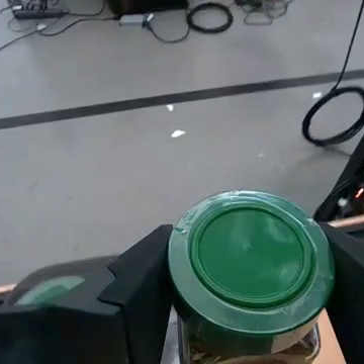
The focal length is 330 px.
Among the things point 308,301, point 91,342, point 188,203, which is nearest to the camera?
point 91,342

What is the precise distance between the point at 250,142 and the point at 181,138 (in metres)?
0.298

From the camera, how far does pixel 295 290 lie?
0.080 meters

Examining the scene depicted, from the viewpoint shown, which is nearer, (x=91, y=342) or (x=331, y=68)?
(x=91, y=342)

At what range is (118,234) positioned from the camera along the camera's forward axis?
1.193 m

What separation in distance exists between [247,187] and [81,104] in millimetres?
892

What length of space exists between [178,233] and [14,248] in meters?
1.272

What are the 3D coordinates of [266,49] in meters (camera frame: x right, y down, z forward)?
(0.465, -0.729, 1.764)

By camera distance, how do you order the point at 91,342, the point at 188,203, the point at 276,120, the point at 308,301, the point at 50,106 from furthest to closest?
1. the point at 50,106
2. the point at 276,120
3. the point at 188,203
4. the point at 308,301
5. the point at 91,342

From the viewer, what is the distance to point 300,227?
9.0 centimetres

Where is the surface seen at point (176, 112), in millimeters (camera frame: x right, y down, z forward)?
(-22, -320, 1525)

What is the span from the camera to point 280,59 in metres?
1.699

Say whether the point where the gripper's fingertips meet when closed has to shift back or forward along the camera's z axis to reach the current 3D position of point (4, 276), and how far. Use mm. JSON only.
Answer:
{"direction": "forward", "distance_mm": 1033}

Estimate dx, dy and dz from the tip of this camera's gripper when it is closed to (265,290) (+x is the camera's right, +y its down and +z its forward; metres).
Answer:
(0.002, 0.007, -0.027)

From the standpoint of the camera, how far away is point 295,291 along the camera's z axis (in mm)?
80

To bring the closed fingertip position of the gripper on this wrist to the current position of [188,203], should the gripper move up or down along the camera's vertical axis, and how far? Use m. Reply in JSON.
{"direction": "down", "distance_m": 0.058}

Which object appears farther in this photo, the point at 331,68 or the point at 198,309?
the point at 331,68

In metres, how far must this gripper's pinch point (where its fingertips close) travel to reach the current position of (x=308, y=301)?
0.034

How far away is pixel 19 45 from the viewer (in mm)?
1919

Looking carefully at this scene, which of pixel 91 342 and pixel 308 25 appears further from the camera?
pixel 308 25

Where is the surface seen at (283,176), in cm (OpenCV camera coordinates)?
(40.6, -2.2, 127.8)

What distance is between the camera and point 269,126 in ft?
4.705

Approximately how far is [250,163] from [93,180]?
2.084ft

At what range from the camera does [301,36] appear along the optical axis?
71.46 inches

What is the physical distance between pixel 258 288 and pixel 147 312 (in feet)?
0.093

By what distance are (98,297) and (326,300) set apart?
0.054 meters

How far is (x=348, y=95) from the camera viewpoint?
57.22 inches
